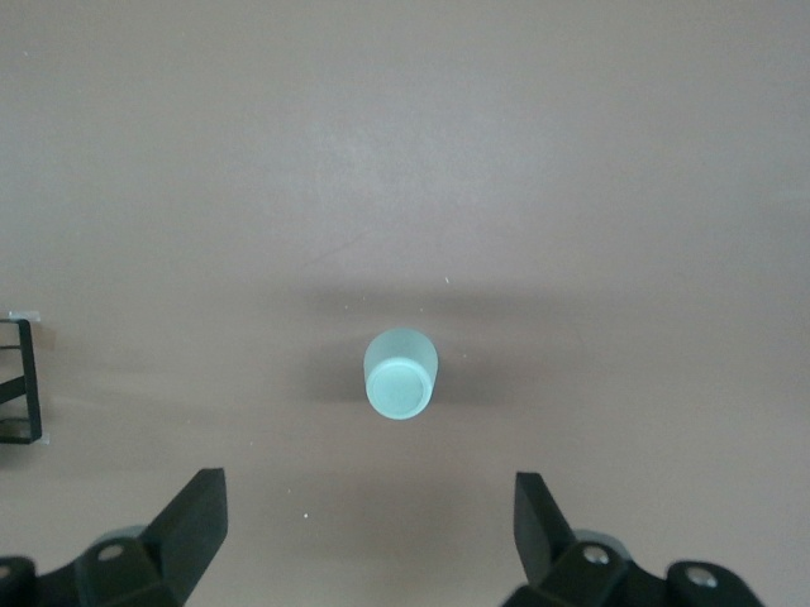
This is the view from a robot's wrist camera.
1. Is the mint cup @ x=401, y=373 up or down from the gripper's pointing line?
down
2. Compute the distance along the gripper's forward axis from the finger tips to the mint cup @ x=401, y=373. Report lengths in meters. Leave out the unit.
0.254
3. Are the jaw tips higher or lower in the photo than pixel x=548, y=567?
Higher
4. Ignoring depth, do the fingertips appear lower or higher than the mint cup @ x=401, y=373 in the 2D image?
Lower
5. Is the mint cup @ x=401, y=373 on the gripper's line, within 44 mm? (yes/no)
Yes
